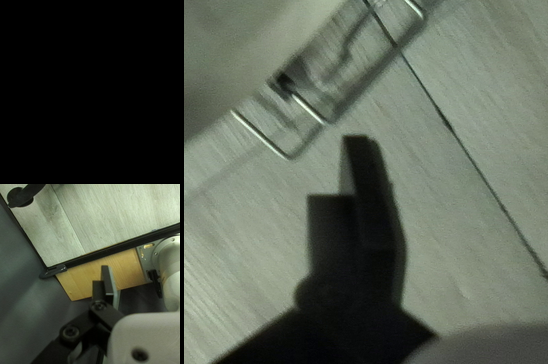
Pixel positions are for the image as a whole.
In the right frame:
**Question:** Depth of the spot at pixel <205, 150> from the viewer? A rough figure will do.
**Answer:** 44 cm

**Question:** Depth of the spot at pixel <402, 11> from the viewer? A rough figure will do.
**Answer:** 45 cm

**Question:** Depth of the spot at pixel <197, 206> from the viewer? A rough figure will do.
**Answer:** 44 cm

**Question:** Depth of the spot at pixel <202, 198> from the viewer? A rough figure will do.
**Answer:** 44 cm

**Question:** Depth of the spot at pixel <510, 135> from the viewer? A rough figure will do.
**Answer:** 47 cm

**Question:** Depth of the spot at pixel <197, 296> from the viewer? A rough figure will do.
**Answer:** 45 cm

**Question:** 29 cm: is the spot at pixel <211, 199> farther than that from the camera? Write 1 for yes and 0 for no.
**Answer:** 1

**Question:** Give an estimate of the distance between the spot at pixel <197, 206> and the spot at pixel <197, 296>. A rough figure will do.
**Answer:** 6 cm

